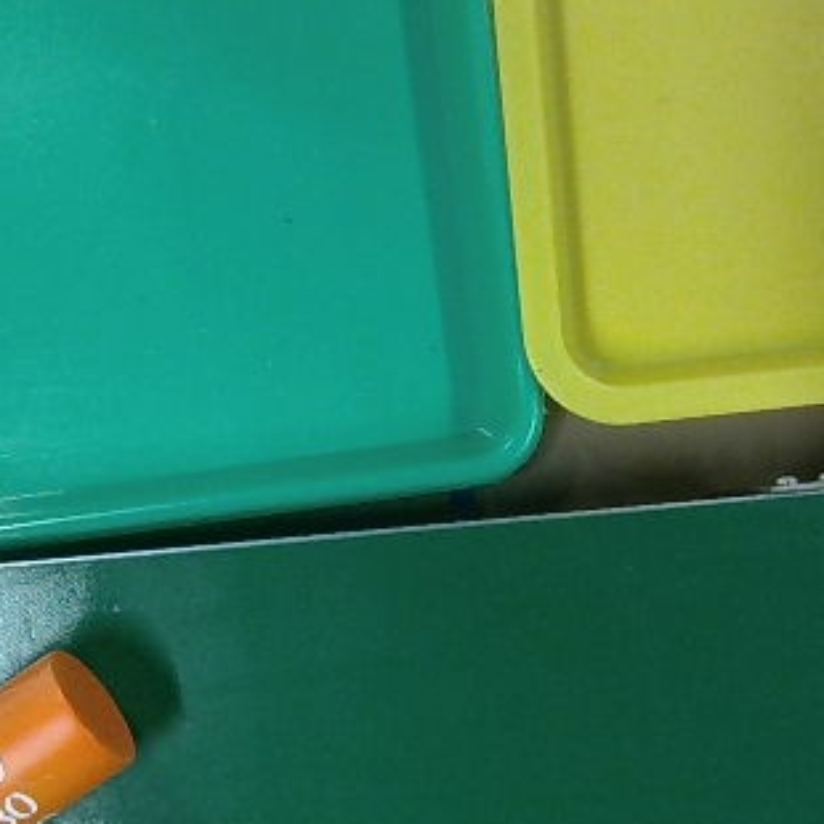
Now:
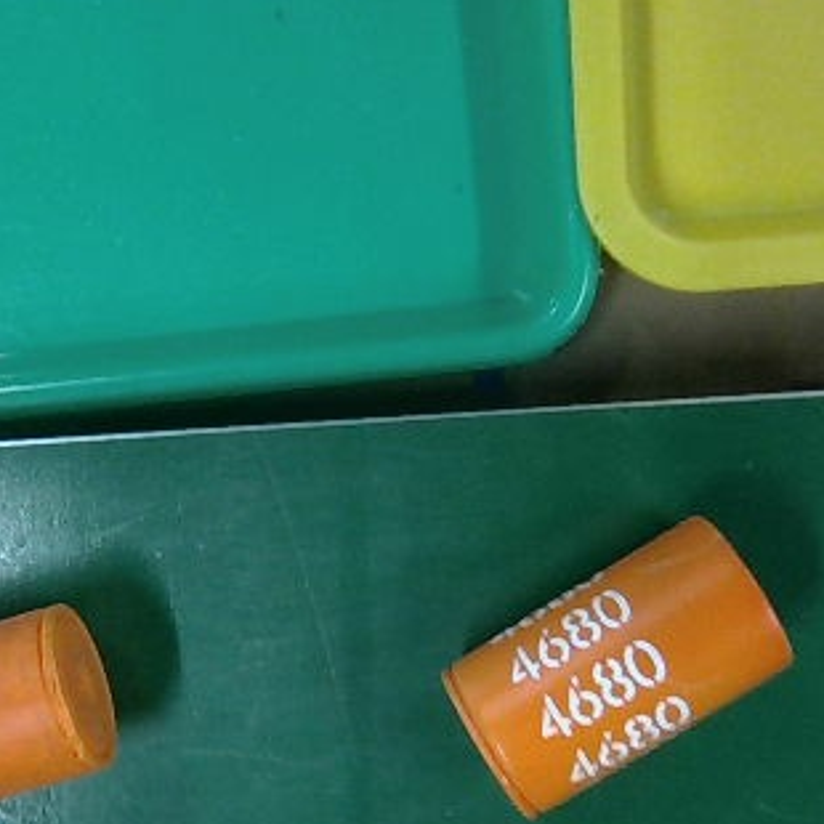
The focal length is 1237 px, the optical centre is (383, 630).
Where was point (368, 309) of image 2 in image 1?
[363, 445]
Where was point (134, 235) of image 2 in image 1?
[176, 393]
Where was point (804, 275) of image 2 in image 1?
[705, 408]
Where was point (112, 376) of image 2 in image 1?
[161, 504]
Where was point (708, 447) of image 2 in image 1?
[628, 546]
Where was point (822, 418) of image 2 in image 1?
[717, 520]
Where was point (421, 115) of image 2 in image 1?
[400, 294]
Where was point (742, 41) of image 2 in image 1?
[651, 229]
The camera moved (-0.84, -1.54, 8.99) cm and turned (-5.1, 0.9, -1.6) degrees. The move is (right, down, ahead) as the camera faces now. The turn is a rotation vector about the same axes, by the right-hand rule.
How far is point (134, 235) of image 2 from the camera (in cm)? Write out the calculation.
In image 1: (176, 393)
Lens distortion: small
With the camera's turn undone = (176, 393) rotated by (5.1, -0.9, 1.6) degrees = (160, 270)
Parallax in y = 270 − 235 = 35 px
Pixels from centre = 270 − 630 = -360 px
Depth = (focal length × move down − pixels from centre × move ahead) ÷ parallax = (1237 × (-1.54) − (-360) × 8.99) ÷ 35 = (-1904.98 − (-3236.4)) ÷ 35 = 1331.42 ÷ 35 = 38.0 cm
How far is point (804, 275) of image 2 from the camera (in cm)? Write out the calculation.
In image 1: (705, 408)
Lens distortion: small
With the camera's turn undone = (705, 408) rotated by (5.1, -0.9, 1.6) degrees = (698, 302)
Parallax in x = 698 − 804 = -106 px
Pixels from centre = 698 − 383 = 315 px
Depth = (focal length × move right − pixels from centre × move ahead) ÷ parallax = (1237 × (-0.84) − 315 × 8.99) ÷ (-106) = (-1039.08 − 2831.85) ÷ (-106) = -3870.93 ÷ (-106) = 36.5 cm
